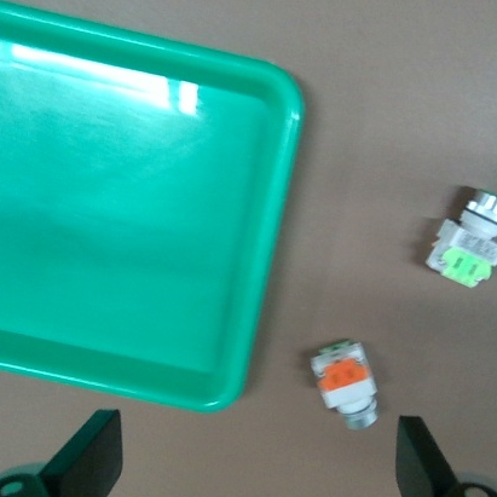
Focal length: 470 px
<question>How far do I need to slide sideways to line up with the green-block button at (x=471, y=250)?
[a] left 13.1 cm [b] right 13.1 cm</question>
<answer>[b] right 13.1 cm</answer>
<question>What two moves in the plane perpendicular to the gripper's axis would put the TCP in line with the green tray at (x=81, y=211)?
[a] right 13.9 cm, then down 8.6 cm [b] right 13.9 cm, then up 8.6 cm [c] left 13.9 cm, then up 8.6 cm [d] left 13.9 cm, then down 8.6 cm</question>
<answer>[c] left 13.9 cm, then up 8.6 cm</answer>
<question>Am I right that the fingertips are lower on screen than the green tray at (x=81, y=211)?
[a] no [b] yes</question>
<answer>[b] yes</answer>
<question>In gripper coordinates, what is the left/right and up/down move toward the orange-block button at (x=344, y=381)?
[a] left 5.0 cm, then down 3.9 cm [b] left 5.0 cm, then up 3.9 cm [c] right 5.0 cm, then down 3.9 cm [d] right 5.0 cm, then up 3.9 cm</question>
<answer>[c] right 5.0 cm, then down 3.9 cm</answer>
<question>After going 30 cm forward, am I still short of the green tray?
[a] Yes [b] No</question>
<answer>[b] No</answer>
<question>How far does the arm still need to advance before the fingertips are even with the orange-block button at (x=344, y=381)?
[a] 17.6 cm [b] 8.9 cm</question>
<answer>[a] 17.6 cm</answer>
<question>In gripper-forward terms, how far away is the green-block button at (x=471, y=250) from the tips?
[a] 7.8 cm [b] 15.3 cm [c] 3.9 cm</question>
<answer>[b] 15.3 cm</answer>
